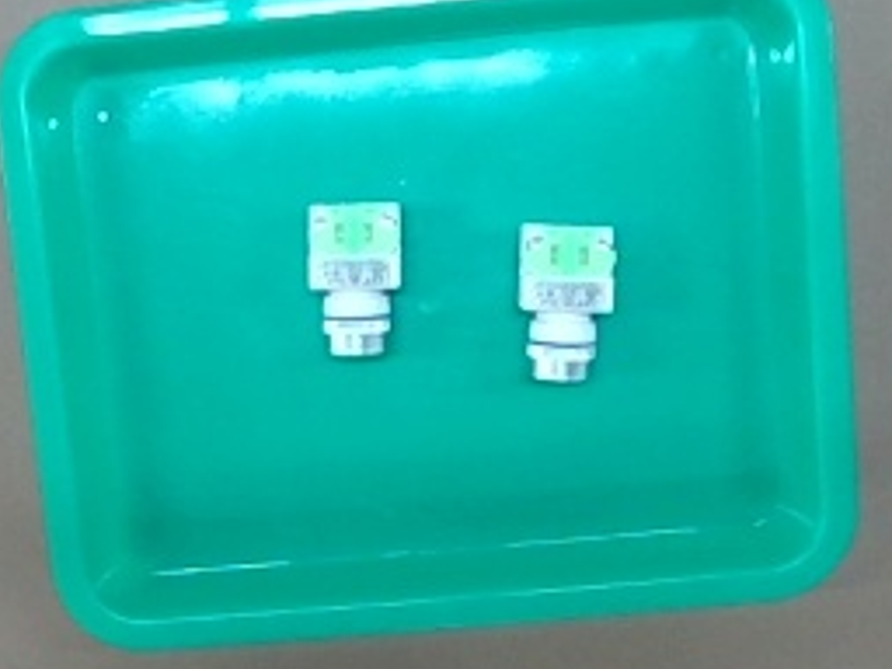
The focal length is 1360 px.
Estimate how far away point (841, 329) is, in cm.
54.1
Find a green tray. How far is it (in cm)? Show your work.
Location: (182, 503)
Edges: (23, 339), (849, 264)
Size in the image = √((849 - 23)² + (339 - 264)²) = 829 px
True size ≈ 33.5 cm
Distance from the camera = focal length × true size / size in the image = 1360 × 33.5 / 829 = 55.0 cm
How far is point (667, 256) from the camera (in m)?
0.564
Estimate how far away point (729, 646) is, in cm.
58.6
